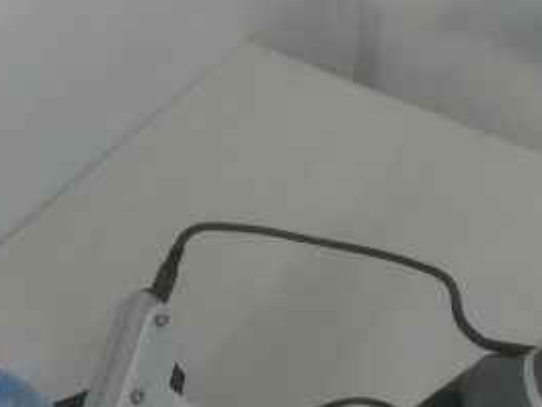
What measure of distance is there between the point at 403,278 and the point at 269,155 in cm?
18.3

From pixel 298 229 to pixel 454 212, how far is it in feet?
0.412

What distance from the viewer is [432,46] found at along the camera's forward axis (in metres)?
1.009

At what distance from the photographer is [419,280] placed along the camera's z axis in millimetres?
717

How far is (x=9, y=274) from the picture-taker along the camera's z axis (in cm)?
76.2

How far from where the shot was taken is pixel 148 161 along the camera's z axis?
84.6cm

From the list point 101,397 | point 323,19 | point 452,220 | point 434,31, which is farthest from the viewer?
point 323,19

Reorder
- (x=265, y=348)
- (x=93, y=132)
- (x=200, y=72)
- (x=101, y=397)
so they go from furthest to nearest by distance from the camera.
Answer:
1. (x=200, y=72)
2. (x=93, y=132)
3. (x=265, y=348)
4. (x=101, y=397)

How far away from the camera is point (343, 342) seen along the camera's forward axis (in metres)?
0.682

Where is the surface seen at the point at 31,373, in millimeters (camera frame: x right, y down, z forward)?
(-181, 128, 688)

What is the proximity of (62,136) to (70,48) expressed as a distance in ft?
0.259

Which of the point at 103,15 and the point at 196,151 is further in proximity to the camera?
the point at 196,151

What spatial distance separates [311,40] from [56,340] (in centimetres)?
50.9

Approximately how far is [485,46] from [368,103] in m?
0.174

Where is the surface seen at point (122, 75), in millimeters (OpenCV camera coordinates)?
(-131, -113, 823)

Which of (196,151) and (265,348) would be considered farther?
(196,151)

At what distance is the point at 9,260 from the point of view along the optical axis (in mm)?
775

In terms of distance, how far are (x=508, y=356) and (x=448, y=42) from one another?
65.9 cm

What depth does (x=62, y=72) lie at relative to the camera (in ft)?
2.500

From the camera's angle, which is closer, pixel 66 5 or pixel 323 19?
pixel 66 5

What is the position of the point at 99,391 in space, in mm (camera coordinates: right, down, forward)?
(-83, 91, 444)

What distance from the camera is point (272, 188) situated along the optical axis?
2.635 ft

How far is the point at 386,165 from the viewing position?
2.653ft
